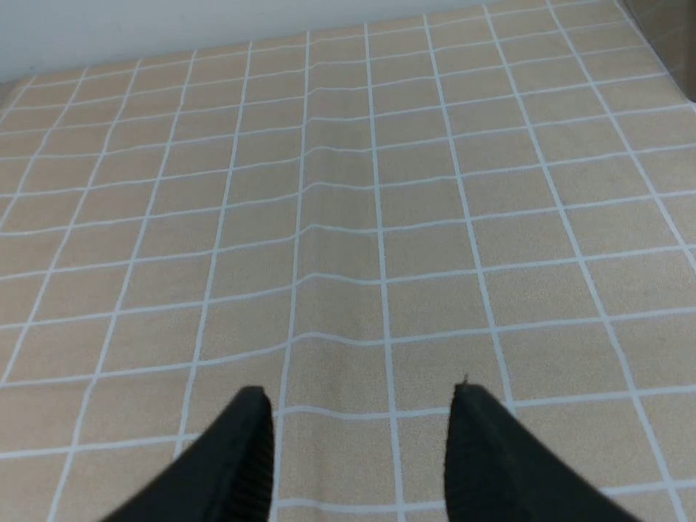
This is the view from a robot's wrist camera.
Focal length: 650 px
Along the camera's viewing axis, point [433, 401] is 276 millimetres out.
Along the camera's viewing axis, point [233, 478] is 84 millimetres out.
Along the camera's viewing axis, point [664, 350] is 278 millimetres out.
Along the camera's viewing axis, point [10, 168] is 462 millimetres out.
Along the camera's viewing axis, point [349, 155] is 416 millimetres out.
Along the camera's viewing axis, point [30, 304] is 356 millimetres out.
The Euclidean distance from point [10, 168] to point [433, 401] measures 353 millimetres.
